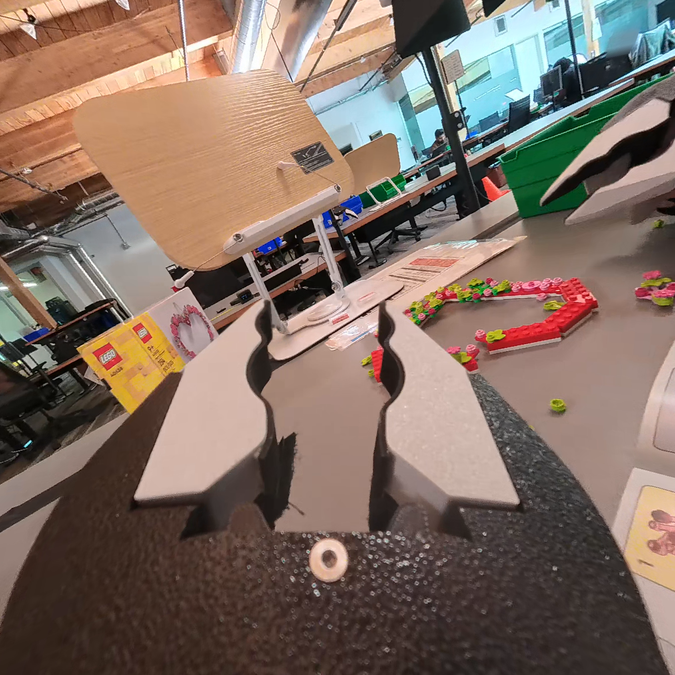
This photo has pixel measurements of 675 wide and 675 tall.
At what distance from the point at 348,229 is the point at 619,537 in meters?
1.760

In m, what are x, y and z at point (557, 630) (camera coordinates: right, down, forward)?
(0.029, 0.039, 0.044)

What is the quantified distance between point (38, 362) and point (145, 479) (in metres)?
5.918

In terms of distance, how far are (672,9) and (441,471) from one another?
738.2cm

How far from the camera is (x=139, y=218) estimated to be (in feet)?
1.179

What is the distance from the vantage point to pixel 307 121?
0.522 m

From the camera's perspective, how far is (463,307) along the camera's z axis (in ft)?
1.167

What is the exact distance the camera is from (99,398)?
416.4 cm

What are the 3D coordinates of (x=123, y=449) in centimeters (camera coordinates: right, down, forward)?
(-4.7, 2.4, 6.9)

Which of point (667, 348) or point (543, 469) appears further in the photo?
point (667, 348)

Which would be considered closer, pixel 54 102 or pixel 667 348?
pixel 667 348

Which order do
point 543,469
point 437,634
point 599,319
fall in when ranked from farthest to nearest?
point 599,319 → point 543,469 → point 437,634

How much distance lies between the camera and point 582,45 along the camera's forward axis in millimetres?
5104

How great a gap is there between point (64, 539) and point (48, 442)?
479.2cm

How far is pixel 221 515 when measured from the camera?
0.065 metres

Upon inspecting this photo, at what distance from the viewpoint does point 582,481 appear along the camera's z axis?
155mm

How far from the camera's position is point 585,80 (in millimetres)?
4149

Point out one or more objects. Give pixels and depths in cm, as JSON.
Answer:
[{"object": "wooden book stand", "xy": [211, 168], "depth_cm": 41.8}]
